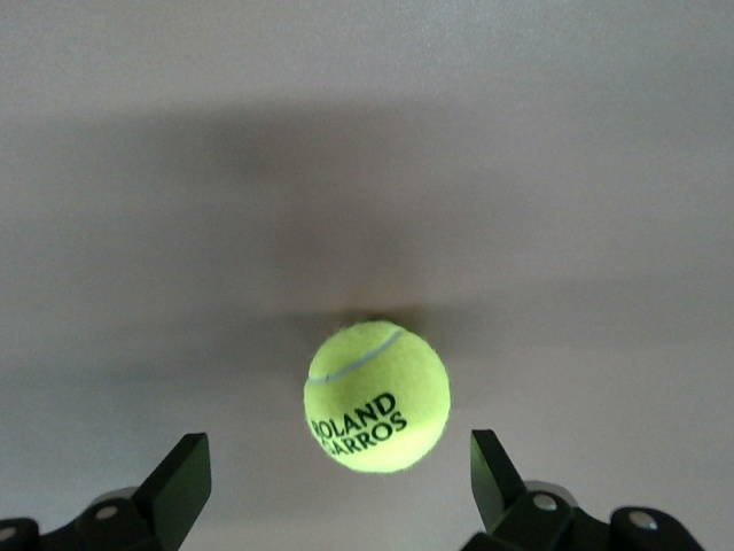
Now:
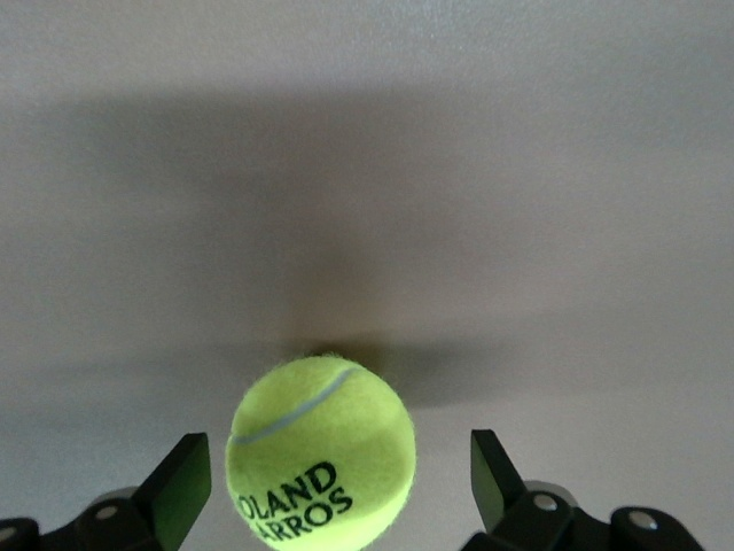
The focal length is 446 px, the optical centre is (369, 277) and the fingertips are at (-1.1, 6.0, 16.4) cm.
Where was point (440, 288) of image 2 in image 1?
[465, 266]
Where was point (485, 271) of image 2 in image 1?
[500, 251]
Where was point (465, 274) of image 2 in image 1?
[484, 254]
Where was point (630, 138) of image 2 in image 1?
[620, 140]
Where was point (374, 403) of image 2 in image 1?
[421, 354]
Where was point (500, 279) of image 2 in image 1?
[513, 257]
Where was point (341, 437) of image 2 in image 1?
[398, 376]
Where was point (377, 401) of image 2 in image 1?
[423, 352]
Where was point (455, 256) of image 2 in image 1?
[476, 238]
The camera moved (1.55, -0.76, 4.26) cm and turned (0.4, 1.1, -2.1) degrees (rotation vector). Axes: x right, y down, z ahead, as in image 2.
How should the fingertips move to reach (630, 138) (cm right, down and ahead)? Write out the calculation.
Match in image 1: (620, 140)
Lens distortion: small, but the shift is too small to rely on once the turn is undone
Estimated depth ~ 14.6 cm
Right of the camera = (x - centre x) * depth / focal length = (630 - 369) * 14.6 / 446 = 8.5 cm
Down from the camera = (y - centre y) * depth / focal length = (138 - 277) * 14.6 / 446 = -4.6 cm
Offset = (right, down, depth) - fingertips = (8.5, -4.6, 14.6) - (-1.1, 6.0, 16.4) = (9.6, -10.6, -1.8) cm
Would closing now pinch that exact spot? no
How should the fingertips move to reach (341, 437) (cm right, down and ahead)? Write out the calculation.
Match in image 1: (398, 376)
Lens distortion: small
Without the rotation = (398, 376) rotated by (-0.4, -1.1, 2.1) degrees = (386, 380)
Parallax in y = 380 - 437 = -57 px
Pixels from centre = 380 - 277 = 103 px
Depth = (focal length * move down - pixels from centre * move ahead) / parallax = (446 * (-0.76) - 103 * 4.26) / (-57) = (-338.96 - 438.78) / (-57) = -777.74 / (-57) = 13.6 cm
Right of the camera = (x - centre x) * depth / focal length = (341 - 369) * 13.6 / 446 = -0.9 cm
Down from the camera = (y - centre y) * depth / focal length = (437 - 277) * 13.6 / 446 = 4.9 cm
Offset = (right, down, depth) - fingertips = (-0.9, 4.9, 13.6) - (-1.1, 6.0, 16.4) = (0.2, -1.1, -2.8) cm
Would closing now pinch that exact spot? maybe
